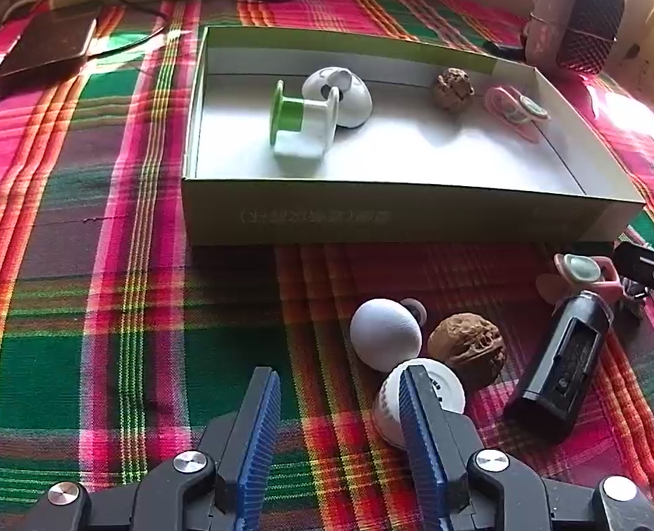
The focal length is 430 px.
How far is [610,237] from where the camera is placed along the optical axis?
0.704 feet

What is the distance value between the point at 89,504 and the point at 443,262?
0.534ft

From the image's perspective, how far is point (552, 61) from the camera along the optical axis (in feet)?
1.14

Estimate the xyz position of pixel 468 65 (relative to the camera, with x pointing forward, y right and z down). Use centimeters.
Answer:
(26.9, 9.9, -14.1)

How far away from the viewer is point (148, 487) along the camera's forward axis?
6.7cm

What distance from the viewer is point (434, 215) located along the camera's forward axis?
0.17m

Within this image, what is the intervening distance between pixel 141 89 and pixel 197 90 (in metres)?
0.07

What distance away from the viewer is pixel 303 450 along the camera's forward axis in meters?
0.13

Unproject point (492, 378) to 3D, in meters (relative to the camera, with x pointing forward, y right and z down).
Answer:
(0.137, 0.057, 0.039)

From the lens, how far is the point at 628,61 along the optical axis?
61.2cm

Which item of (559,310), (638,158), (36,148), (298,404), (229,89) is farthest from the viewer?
(638,158)

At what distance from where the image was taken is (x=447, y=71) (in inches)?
9.96

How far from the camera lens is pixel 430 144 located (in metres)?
0.24

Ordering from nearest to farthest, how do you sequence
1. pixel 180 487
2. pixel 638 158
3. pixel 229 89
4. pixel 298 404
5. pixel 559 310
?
pixel 180 487 → pixel 298 404 → pixel 559 310 → pixel 229 89 → pixel 638 158

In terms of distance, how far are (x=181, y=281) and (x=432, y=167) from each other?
14.4 centimetres

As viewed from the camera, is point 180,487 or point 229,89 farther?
point 229,89

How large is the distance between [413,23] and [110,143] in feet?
1.08

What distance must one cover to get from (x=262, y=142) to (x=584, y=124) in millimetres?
205

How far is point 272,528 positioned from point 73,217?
151 millimetres

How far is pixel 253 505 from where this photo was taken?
0.07 meters

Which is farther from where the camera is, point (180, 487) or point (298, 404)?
point (298, 404)

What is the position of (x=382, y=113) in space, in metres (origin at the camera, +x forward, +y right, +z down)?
(0.249, 0.033, -0.092)

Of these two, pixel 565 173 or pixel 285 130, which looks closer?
pixel 285 130
